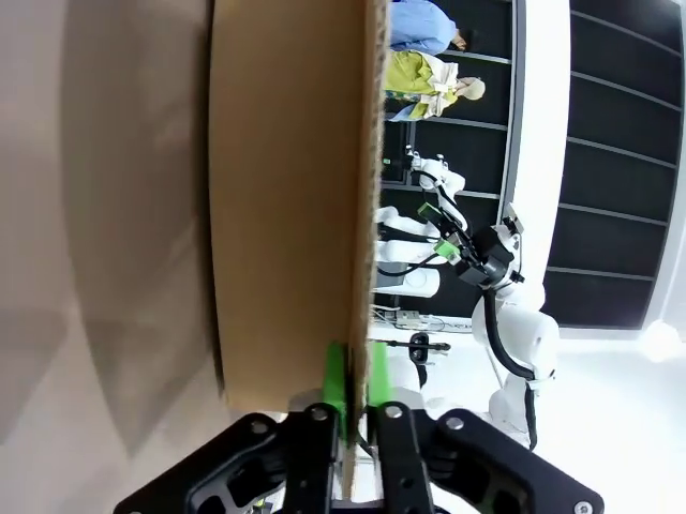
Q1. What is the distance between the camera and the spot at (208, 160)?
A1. That's 0.8 feet.

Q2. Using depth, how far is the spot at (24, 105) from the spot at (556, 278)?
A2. About 18.1 feet apart.

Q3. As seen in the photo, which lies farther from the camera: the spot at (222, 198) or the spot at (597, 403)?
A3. That would be the spot at (597, 403).

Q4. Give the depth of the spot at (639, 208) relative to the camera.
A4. The camera is 14.1 feet from the spot at (639, 208).

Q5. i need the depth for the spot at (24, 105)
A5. Maybe 0.3 feet.

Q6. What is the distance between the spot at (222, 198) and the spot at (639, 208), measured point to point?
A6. 19.4 feet

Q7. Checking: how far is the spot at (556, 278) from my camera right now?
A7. I'd say 15.4 feet.

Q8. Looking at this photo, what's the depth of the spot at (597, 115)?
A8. 12.9 feet or so.

